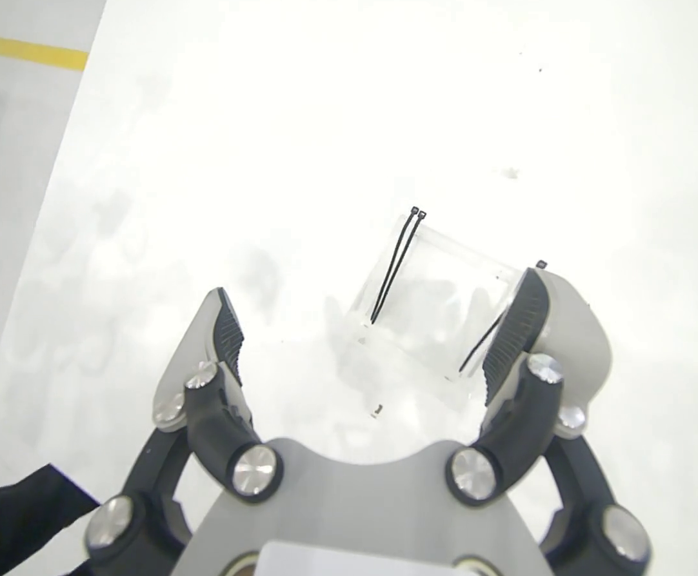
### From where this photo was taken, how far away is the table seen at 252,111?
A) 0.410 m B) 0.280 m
B)

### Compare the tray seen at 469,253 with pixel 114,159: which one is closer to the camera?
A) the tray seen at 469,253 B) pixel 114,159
A)

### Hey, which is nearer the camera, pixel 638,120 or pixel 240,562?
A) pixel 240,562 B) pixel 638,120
A)

